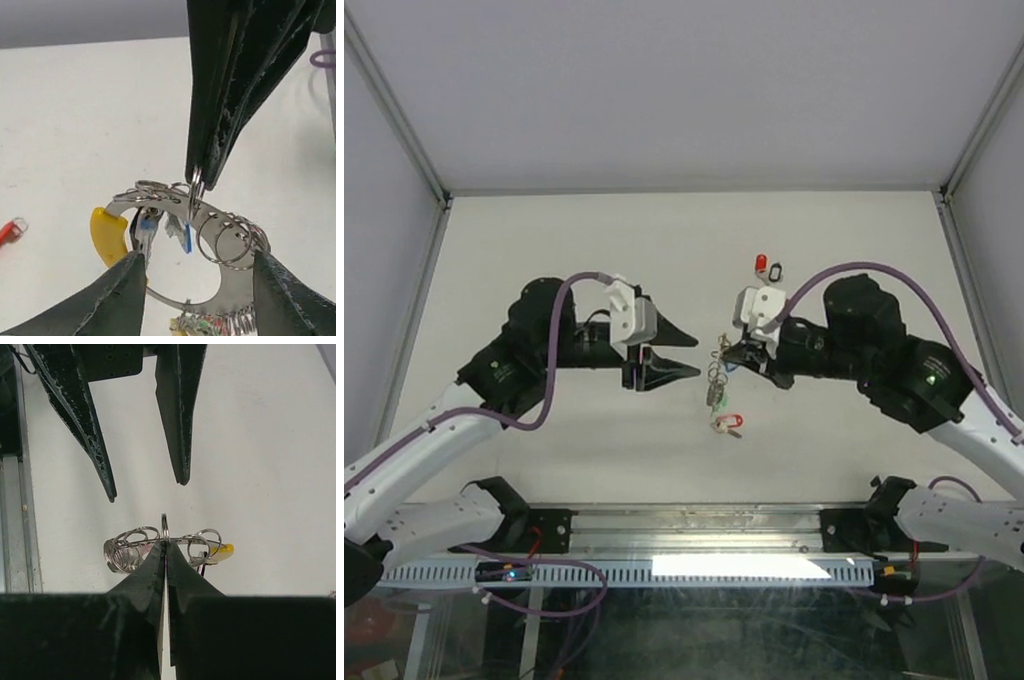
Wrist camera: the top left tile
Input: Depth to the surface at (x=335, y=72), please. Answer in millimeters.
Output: 611 mm
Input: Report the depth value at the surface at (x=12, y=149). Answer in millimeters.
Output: 619 mm
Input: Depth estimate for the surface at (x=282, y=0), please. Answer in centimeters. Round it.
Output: 13 cm
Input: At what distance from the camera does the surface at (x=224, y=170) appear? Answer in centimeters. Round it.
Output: 53 cm
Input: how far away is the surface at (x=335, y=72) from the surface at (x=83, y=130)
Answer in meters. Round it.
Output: 0.36 m
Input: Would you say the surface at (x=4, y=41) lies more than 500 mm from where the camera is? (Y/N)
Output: Y
